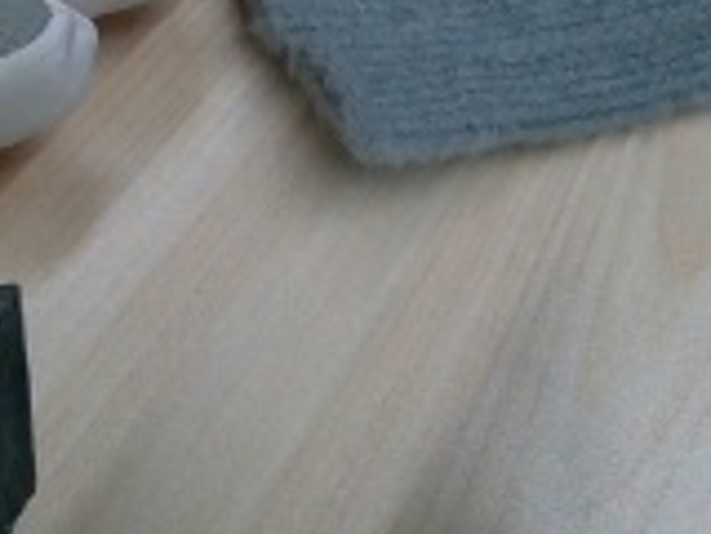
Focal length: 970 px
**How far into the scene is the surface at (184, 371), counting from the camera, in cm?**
~13.0 cm.

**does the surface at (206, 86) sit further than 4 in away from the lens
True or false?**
True.

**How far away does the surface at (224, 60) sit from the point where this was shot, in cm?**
~15.5 cm.

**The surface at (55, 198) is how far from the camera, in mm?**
~137 mm.

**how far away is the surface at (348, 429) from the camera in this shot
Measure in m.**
~0.131 m.

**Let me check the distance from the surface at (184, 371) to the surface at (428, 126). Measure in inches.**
~2.2 in.

